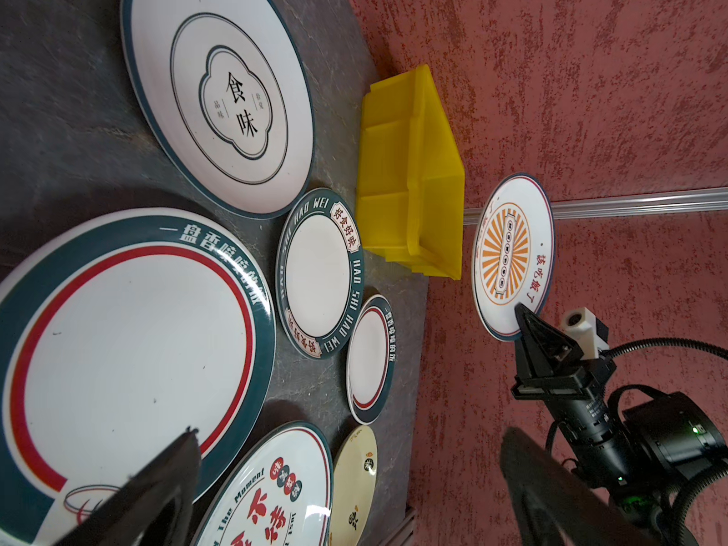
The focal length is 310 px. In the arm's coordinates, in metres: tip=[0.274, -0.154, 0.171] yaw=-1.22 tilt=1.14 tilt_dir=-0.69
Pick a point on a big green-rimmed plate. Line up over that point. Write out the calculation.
Big green-rimmed plate: at (106, 369)
Where the gripper would land: (89, 374)
Offset right in the image ≈ 0.008 m
Offset up in the image ≈ 0.000 m
Image right, in the arm's axes = (cos(yaw), sin(yaw)) = (cos(-1.22), sin(-1.22)) = (0.344, -0.939)
Image up, in the arm's axes = (-sin(yaw), cos(yaw)) = (0.939, 0.344)
Move = offset right * image right + offset up * image up = 0.008 * (0.344, -0.939) + 0.000 * (0.939, 0.344) = (0.003, -0.008) m
Target = tip + move = (0.274, -0.154) + (0.003, -0.008) = (0.277, -0.162) m
Distance to move = sqrt(0.003^2 + (-0.008)^2) = 0.009 m
Lined up before moving (within 0.02 m)? 0.009 < 0.02, so yes
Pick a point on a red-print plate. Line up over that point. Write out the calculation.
Red-print plate: at (266, 492)
Where the gripper would land: (89, 374)
Offset right in the image ≈ 0.137 m
Offset up in the image ≈ -0.140 m
Image right, in the arm's axes = (cos(yaw), sin(yaw)) = (cos(-1.22), sin(-1.22)) = (0.344, -0.939)
Image up, in the arm's axes = (-sin(yaw), cos(yaw)) = (0.939, 0.344)
Move = offset right * image right + offset up * image up = 0.137 * (0.344, -0.939) + (-0.140) * (0.939, 0.344) = (-0.084, -0.177) m
Target = tip + move = (0.274, -0.154) + (-0.084, -0.177) = (0.190, -0.331) m
Distance to move = sqrt((-0.084)^2 + (-0.177)^2) = 0.196 m
Lined up before moving (within 0.02 m)? 0.196 >= 0.02, so no
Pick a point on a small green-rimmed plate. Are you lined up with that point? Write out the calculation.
Small green-rimmed plate: at (318, 272)
Where the gripper would land: (89, 374)
Offset right in the image ≈ 0.219 m
Offset up in the image ≈ 0.052 m
Image right, in the arm's axes = (cos(yaw), sin(yaw)) = (cos(-1.22), sin(-1.22)) = (0.344, -0.939)
Image up, in the arm's axes = (-sin(yaw), cos(yaw)) = (0.939, 0.344)
Move = offset right * image right + offset up * image up = 0.219 * (0.344, -0.939) + 0.052 * (0.939, 0.344) = (0.124, -0.188) m
Target = tip + move = (0.274, -0.154) + (0.124, -0.188) = (0.398, -0.342) m
Distance to move = sqrt(0.124^2 + (-0.188)^2) = 0.225 m
Lined up (within 0.02 m)? 0.225 >= 0.02, so no
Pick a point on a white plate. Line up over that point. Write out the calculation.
White plate: at (220, 101)
Where the gripper would land: (89, 374)
Offset right in the image ≈ 0.080 m
Offset up in the image ≈ 0.174 m
Image right, in the arm's axes = (cos(yaw), sin(yaw)) = (cos(-1.22), sin(-1.22)) = (0.344, -0.939)
Image up, in the arm's axes = (-sin(yaw), cos(yaw)) = (0.939, 0.344)
Move = offset right * image right + offset up * image up = 0.080 * (0.344, -0.939) + 0.174 * (0.939, 0.344) = (0.191, -0.015) m
Target = tip + move = (0.274, -0.154) + (0.191, -0.015) = (0.465, -0.169) m
Distance to move = sqrt(0.191^2 + (-0.015)^2) = 0.192 m
Lined up before moving (within 0.02 m)? 0.192 >= 0.02, so no
